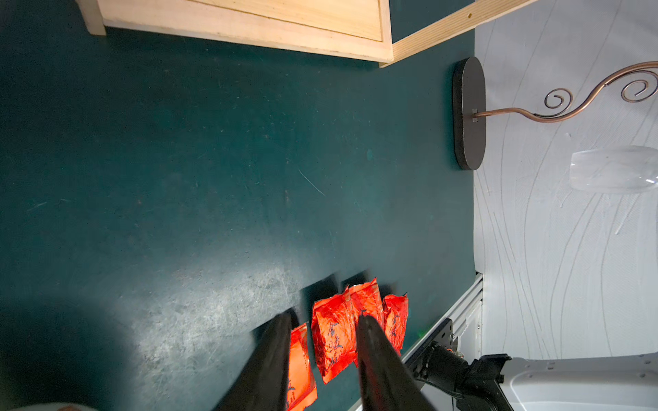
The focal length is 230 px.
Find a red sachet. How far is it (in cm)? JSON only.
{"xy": [332, 321], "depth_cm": 26.1}
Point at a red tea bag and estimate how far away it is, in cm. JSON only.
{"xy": [302, 390], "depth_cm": 24.7}
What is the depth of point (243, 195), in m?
0.22
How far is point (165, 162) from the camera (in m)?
0.18
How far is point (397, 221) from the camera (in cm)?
36.9
